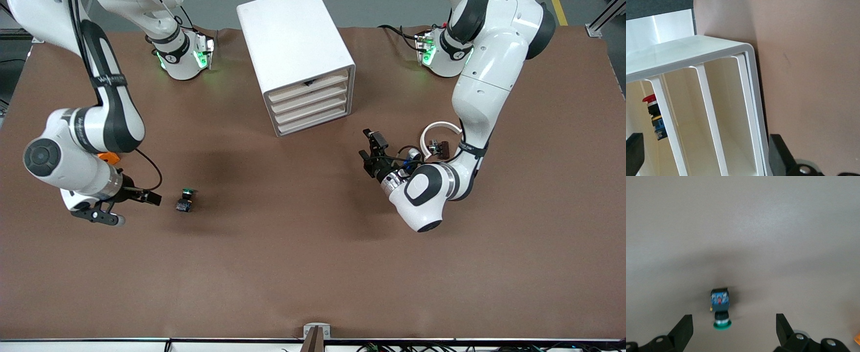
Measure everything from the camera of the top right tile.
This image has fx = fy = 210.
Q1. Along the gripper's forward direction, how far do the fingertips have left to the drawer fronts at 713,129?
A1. ~173 mm

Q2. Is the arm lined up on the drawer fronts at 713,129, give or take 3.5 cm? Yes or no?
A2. no

